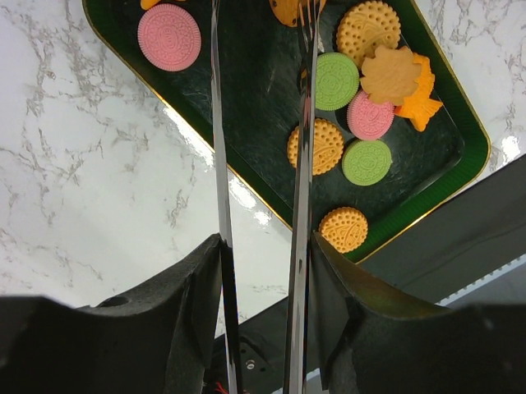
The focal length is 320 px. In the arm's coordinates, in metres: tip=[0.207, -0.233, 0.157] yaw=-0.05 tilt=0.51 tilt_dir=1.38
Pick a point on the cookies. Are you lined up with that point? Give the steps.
Cookies: pixel (337, 81)
Where the gripper would land: (253, 159)
Offset right in the image ≈ 0.065 m
Offset up in the image ≈ 0.065 m
Image right, in the arm's axes = (cos(yaw), sin(yaw)) = (cos(-0.05), sin(-0.05)) = (0.999, -0.050)
Image up, in the arm's axes = (-sin(yaw), cos(yaw)) = (0.050, 0.999)
Move = offset right × image right + offset up × image up = 0.065 × (0.999, -0.050) + 0.065 × (0.050, 0.999) = (0.068, 0.062) m
Target = tip + move = (0.207, -0.233) + (0.068, 0.062) = (0.275, -0.171) m
Distance to move = √(0.068² + 0.062²) = 0.092 m
Lined up (within 0.02 m)? 0.092 ≥ 0.02, so no
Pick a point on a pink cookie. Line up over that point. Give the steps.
Pink cookie: pixel (169, 37)
Where the gripper would land: (253, 159)
Offset right in the image ≈ -0.060 m
Offset up in the image ≈ 0.096 m
Image right, in the arm's axes = (cos(yaw), sin(yaw)) = (cos(-0.05), sin(-0.05)) = (0.999, -0.050)
Image up, in the arm's axes = (-sin(yaw), cos(yaw)) = (0.050, 0.999)
Move = offset right × image right + offset up × image up = -0.060 × (0.999, -0.050) + 0.096 × (0.050, 0.999) = (-0.055, 0.099) m
Target = tip + move = (0.207, -0.233) + (-0.055, 0.099) = (0.152, -0.134) m
Distance to move = √((-0.055)² + 0.099²) = 0.113 m
Lined up before moving (within 0.02 m)? 0.113 ≥ 0.02, so no
